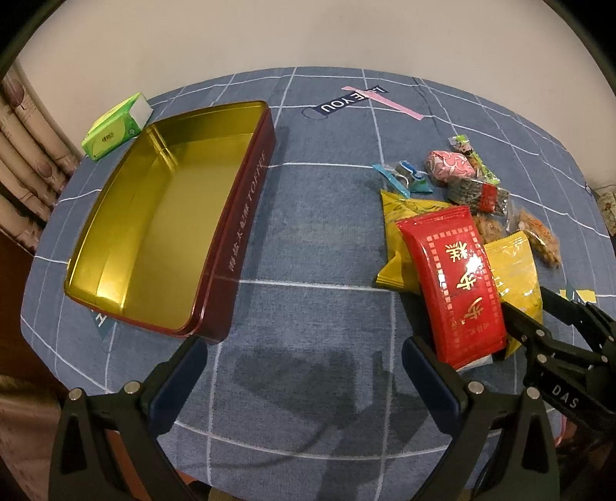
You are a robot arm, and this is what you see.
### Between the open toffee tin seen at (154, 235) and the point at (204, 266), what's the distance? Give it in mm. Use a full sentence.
The actual distance between the open toffee tin seen at (154, 235) and the point at (204, 266) is close to 123 mm.

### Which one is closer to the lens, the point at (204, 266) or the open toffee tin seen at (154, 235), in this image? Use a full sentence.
Weighing the point at (204, 266) against the open toffee tin seen at (154, 235) for camera distance, the nearer is the point at (204, 266).

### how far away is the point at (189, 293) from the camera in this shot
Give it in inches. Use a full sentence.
Measured from the camera, the point at (189, 293) is 7.0 in away.

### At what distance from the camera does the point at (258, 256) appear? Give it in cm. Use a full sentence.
In this image, the depth of the point at (258, 256) is roughly 18.7 cm.

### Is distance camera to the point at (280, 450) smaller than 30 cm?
Yep

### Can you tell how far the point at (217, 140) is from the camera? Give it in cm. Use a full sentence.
From the viewpoint of this photo, the point at (217, 140) is 25.2 cm away.

